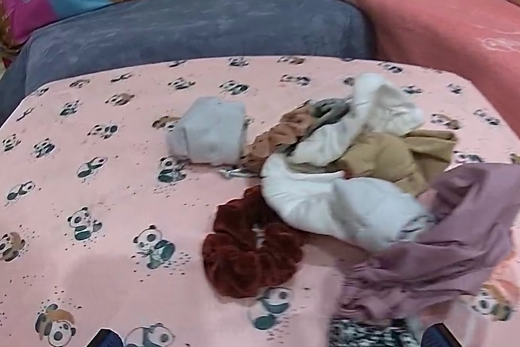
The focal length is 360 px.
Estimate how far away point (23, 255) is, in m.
0.241
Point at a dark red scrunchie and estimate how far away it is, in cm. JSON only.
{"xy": [248, 252], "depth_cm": 21.6}
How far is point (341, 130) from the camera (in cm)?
25.1
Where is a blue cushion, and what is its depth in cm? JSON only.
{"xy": [206, 22], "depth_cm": 59.9}
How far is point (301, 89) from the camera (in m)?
0.389
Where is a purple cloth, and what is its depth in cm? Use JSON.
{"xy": [454, 234], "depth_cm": 16.4}
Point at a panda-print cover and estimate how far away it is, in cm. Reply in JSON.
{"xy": [30, 205], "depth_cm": 27.7}
